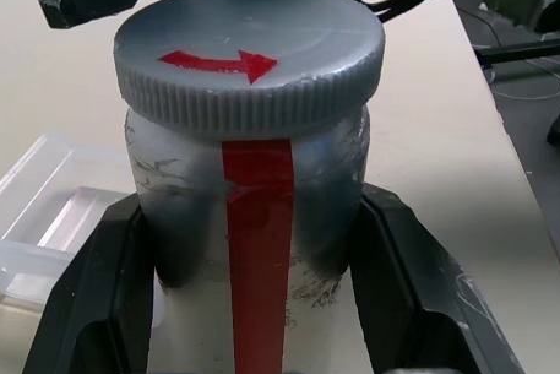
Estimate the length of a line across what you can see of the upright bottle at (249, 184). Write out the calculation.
Physical size ≈ 4.7 cm
Edges: (132, 165), (358, 202)
Size in pixels = √((358 - 132)² + (202 - 165)²) = 229 px
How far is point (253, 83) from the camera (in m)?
0.08
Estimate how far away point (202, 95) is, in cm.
7.6
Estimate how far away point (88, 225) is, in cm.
28.8
